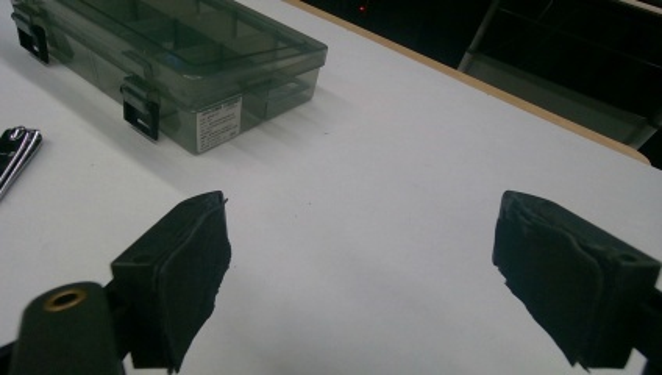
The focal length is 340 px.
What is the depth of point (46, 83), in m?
0.23
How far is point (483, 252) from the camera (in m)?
0.20
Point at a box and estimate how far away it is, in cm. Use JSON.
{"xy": [205, 67], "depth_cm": 18.6}
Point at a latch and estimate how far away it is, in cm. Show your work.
Position in the image: (141, 105)
Edges: (137, 76), (143, 134)
Size in the image = sqrt((143 - 137)**2 + (134 - 76)**2) = 58 px
Physical size ~ 3.4 cm
Depth = focal length * physical size / size in the image = 340 * 3.4 / 58 = 19.9 cm
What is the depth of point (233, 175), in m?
0.20
